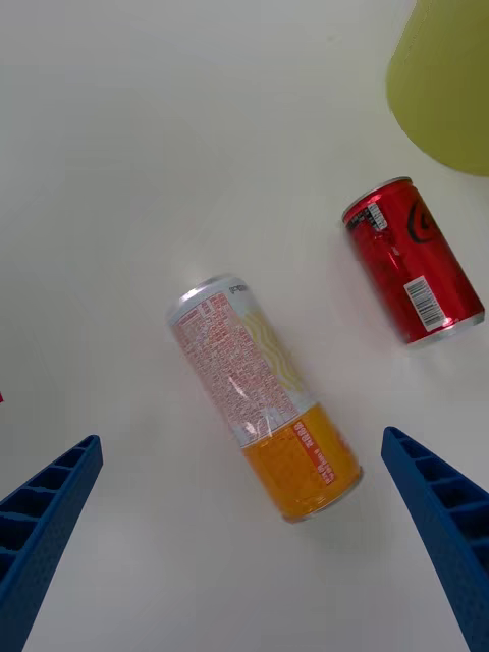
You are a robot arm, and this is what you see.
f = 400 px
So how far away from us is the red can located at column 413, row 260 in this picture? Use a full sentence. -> The red can located at column 413, row 260 lies at roughly 9.6 in from the camera.
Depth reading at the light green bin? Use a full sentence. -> The light green bin appears at a camera distance of 11.0 in.
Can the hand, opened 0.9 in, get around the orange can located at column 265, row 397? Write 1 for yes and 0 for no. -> 0
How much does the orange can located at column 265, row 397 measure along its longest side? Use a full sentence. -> The real-world length of the orange can located at column 265, row 397 comes to approximately 5.1 in.
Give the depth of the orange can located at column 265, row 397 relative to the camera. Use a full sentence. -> In this image, the depth of the orange can located at column 265, row 397 is roughly 8.1 in.
